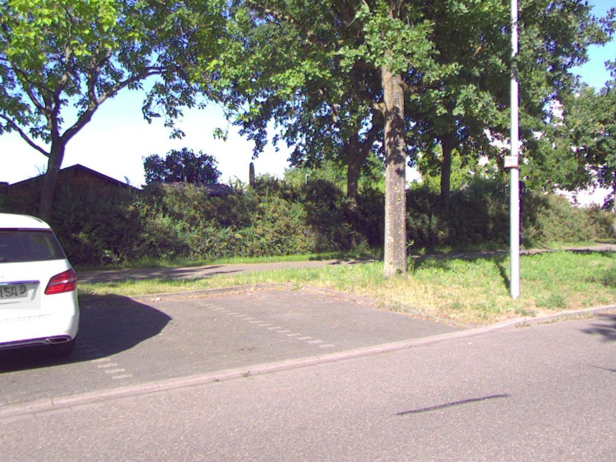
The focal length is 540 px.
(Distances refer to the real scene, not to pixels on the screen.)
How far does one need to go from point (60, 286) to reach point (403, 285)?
6580 mm

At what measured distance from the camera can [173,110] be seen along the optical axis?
19731mm

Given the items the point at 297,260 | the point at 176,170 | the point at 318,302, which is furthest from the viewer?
the point at 176,170

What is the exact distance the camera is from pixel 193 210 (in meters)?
16.3

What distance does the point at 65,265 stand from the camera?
543 centimetres

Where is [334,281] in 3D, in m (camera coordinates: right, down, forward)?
(0.48, 0.96, 11.06)

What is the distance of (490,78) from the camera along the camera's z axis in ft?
36.3

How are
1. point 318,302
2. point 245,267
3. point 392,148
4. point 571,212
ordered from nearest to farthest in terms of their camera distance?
point 318,302
point 392,148
point 245,267
point 571,212

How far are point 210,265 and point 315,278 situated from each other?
3673 mm

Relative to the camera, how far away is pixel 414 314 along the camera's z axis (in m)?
8.93

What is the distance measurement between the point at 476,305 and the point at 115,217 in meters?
9.66

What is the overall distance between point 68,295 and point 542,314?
288 inches

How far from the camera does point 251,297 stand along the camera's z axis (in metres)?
9.79

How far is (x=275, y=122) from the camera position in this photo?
64.1 ft

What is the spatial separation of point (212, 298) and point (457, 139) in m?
18.4

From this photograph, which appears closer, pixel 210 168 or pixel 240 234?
pixel 240 234

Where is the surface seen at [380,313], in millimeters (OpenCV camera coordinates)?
(1112, 1252, 8962)

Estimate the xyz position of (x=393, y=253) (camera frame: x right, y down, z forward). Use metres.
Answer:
(1.60, 0.41, 10.82)

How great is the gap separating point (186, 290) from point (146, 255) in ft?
16.9

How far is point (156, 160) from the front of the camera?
25.7 metres

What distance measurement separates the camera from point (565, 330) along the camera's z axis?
8.17 metres

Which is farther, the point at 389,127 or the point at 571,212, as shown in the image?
the point at 571,212
